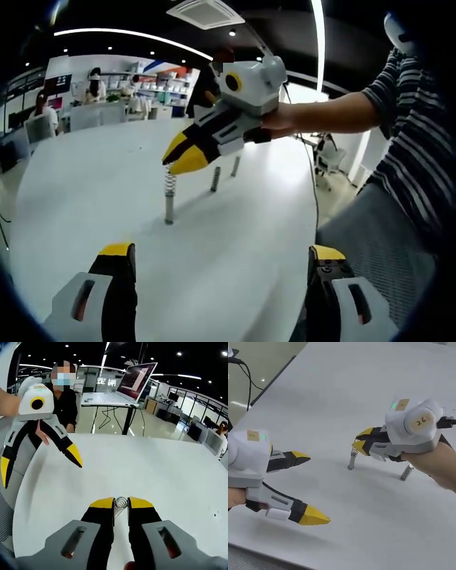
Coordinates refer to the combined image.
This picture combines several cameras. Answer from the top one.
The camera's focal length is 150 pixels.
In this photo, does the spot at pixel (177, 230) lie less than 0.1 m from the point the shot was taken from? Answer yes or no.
no
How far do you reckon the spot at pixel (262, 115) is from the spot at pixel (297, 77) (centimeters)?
approx. 560.8 cm
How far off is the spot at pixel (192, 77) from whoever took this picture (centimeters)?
approx. 491.6 cm
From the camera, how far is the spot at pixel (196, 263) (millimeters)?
approx. 174 mm
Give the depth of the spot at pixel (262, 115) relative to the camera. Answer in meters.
approx. 0.184 m
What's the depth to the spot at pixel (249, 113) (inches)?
approx. 7.4 in
